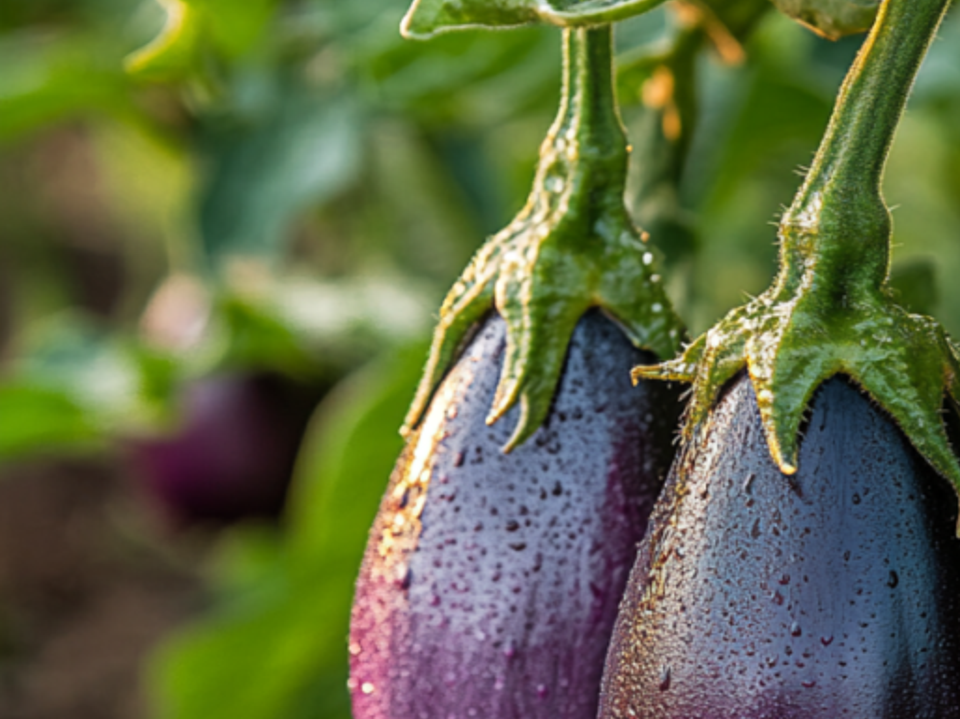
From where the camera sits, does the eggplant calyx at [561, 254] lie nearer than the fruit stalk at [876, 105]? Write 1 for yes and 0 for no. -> 0
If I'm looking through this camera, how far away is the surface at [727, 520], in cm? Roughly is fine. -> ~52 centimetres
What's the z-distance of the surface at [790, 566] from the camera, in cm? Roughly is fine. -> ~52 centimetres
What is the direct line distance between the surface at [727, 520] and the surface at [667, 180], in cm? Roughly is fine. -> ~24 centimetres
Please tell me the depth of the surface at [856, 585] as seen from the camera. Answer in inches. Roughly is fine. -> ~20 inches
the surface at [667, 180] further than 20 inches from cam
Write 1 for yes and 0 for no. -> 1
